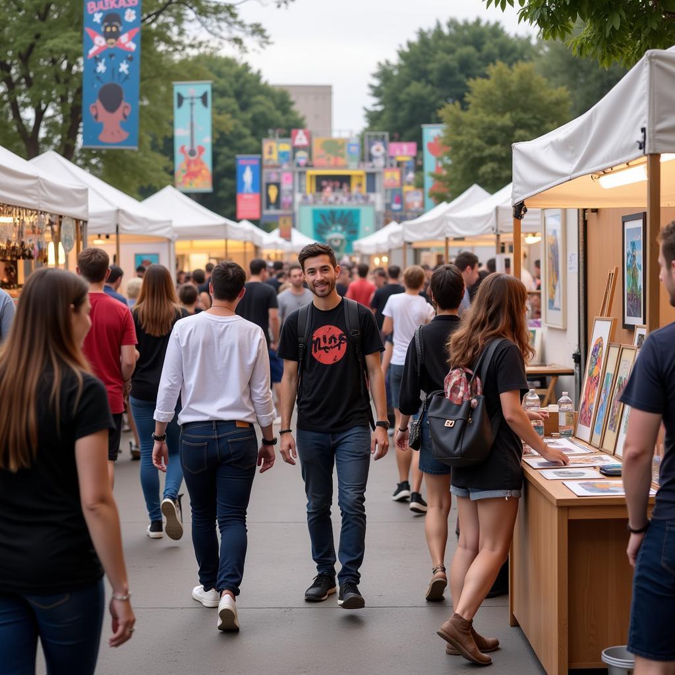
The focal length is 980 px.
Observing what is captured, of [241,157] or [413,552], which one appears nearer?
[413,552]

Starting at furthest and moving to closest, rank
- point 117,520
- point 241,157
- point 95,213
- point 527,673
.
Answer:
point 241,157 → point 95,213 → point 527,673 → point 117,520

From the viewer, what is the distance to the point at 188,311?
27.3 feet

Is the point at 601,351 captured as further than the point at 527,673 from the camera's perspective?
Yes

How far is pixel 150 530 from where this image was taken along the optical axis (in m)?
7.02

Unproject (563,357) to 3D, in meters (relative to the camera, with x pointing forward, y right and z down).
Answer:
(9.44, 2.19, 0.19)

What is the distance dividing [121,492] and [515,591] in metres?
4.55

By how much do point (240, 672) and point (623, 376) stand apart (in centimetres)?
247

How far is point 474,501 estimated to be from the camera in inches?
178

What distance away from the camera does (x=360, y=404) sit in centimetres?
538

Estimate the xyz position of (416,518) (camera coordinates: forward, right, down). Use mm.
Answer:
(7520, 612, 1395)

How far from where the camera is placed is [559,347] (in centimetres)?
957

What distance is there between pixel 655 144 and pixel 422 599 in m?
3.00

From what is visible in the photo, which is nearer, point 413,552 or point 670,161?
point 670,161

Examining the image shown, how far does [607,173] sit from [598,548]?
2017mm

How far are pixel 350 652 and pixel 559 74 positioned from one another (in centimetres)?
4279

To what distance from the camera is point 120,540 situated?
267cm

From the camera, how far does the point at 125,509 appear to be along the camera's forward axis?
311 inches

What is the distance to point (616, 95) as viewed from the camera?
382cm

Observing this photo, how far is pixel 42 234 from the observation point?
9922 mm

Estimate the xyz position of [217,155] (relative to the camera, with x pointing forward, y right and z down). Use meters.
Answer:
(78.44, -9.67, -14.65)

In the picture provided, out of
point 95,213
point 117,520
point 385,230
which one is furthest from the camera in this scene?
point 385,230

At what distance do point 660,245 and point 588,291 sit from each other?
4.55m
